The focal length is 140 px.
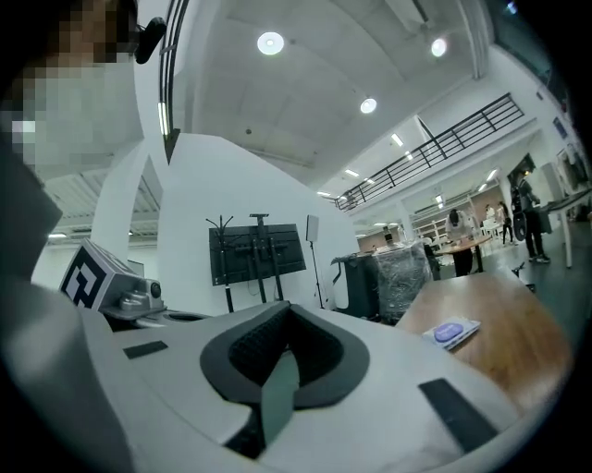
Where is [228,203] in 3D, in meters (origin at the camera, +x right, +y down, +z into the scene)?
(-0.928, -0.438, 1.856)

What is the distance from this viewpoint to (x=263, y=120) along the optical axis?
3.777 m

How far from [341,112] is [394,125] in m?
1.870

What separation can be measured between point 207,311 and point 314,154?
20.629 feet

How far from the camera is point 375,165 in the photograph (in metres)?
5.735

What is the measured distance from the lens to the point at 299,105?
11.266ft

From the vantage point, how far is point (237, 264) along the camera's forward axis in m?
1.464

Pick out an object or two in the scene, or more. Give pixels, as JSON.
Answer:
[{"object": "pack", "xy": [452, 332]}, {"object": "table", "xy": [509, 322]}]

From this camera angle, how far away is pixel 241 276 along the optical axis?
57.10 inches

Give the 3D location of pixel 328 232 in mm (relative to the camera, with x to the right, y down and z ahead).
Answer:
(735, -43, 2824)

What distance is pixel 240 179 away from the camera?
206.4 cm

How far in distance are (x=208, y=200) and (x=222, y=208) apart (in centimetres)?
22.2

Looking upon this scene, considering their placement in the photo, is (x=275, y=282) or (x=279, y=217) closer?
(x=275, y=282)

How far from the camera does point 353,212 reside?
4934mm

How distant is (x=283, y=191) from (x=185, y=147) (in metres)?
1.866

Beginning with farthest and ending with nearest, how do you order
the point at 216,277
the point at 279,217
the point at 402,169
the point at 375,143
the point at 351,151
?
1. the point at 351,151
2. the point at 375,143
3. the point at 402,169
4. the point at 279,217
5. the point at 216,277

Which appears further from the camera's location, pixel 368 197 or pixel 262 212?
pixel 368 197

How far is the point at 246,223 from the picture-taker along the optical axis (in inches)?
75.79
